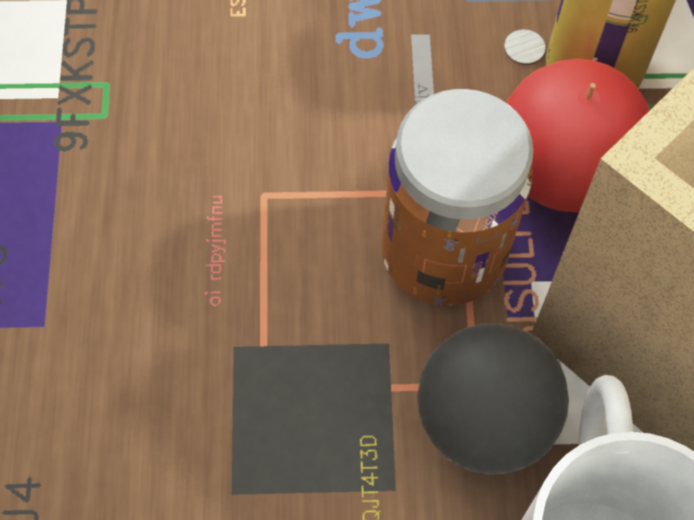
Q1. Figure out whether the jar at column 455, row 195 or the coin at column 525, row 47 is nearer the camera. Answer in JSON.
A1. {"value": "jar"}

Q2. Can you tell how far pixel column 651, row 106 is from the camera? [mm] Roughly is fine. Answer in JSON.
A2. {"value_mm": 646}

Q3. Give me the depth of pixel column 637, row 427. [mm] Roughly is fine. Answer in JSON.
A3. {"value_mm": 570}

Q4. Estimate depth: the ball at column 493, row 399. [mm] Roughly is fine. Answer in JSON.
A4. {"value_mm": 507}

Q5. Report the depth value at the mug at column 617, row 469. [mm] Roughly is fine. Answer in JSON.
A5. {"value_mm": 499}

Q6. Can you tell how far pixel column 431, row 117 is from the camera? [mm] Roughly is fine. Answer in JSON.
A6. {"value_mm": 518}

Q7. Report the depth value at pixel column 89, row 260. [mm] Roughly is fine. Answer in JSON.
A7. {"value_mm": 603}

